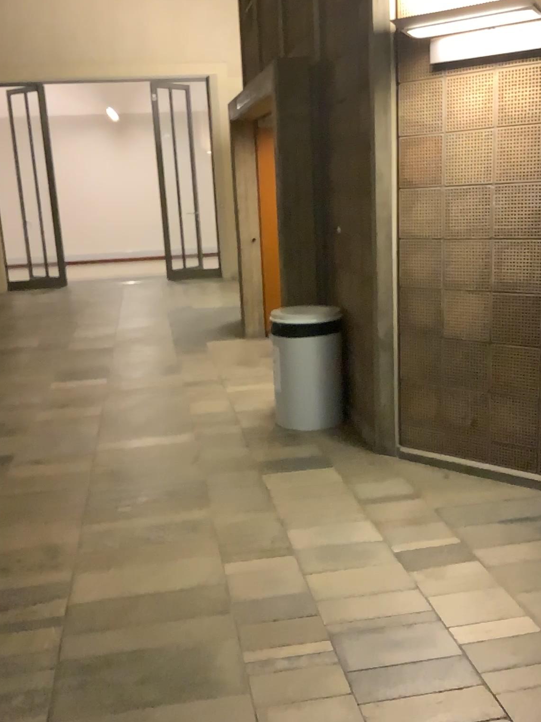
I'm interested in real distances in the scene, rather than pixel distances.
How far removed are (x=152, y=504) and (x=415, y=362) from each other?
5.04 ft

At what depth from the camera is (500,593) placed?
2.80 meters

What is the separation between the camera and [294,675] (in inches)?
94.9

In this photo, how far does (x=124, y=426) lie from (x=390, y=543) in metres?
2.20

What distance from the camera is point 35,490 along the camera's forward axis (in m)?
3.95

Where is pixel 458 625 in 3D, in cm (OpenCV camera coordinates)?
(64, 91, 262)

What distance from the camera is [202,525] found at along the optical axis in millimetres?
3475

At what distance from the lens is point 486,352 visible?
3.74 meters

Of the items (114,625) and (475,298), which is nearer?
(114,625)

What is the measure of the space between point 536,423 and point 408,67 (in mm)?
1827

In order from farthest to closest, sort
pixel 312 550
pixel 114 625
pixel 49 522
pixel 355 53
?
pixel 355 53 > pixel 49 522 > pixel 312 550 > pixel 114 625

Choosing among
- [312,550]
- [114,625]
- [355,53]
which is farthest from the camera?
[355,53]

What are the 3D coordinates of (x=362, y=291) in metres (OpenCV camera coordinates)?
(0.54, -0.41, 4.46)

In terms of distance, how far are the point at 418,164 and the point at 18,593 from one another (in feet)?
8.72

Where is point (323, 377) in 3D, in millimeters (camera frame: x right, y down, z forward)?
(324, 97, 4675)

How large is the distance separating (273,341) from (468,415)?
1.34 m

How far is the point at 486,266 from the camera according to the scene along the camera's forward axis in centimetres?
364

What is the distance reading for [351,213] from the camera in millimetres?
4575

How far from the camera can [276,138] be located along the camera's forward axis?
16.3 feet

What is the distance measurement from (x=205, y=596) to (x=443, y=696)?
978mm

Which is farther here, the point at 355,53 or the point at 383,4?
the point at 355,53

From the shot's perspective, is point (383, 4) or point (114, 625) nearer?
point (114, 625)

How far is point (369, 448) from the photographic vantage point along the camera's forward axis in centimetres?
438
